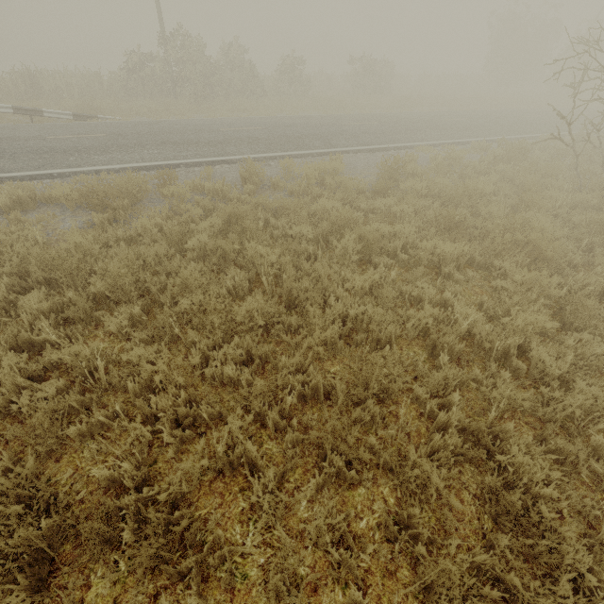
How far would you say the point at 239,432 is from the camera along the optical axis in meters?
2.81

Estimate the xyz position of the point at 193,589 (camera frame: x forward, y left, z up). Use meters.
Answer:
(2.07, 0.74, -1.97)

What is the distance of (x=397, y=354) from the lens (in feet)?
11.1

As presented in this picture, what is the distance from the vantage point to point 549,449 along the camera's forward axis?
2.90 meters

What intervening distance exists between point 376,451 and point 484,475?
2.98 feet

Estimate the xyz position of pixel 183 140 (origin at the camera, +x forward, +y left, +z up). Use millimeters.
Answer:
(10688, 4192, 5728)

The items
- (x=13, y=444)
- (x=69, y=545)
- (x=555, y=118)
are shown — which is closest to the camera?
(x=69, y=545)

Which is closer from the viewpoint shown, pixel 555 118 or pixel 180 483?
pixel 180 483

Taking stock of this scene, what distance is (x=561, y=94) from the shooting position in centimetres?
2788

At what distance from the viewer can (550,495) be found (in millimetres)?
2424

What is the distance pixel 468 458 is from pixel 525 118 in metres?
22.0

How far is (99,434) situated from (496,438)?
13.0 ft

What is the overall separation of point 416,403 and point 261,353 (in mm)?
1861

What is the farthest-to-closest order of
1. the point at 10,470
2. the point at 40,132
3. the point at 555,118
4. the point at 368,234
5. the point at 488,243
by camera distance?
1. the point at 555,118
2. the point at 40,132
3. the point at 488,243
4. the point at 368,234
5. the point at 10,470

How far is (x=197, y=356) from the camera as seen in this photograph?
326cm

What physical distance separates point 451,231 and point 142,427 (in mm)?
6214

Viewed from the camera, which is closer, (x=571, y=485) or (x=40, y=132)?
(x=571, y=485)

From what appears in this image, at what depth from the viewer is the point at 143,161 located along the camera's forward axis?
889cm

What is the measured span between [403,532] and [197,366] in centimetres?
240

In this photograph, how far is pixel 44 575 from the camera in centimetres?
219

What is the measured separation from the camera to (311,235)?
569 cm

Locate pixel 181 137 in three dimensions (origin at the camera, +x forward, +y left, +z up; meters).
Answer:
(10.98, 4.37, 5.99)
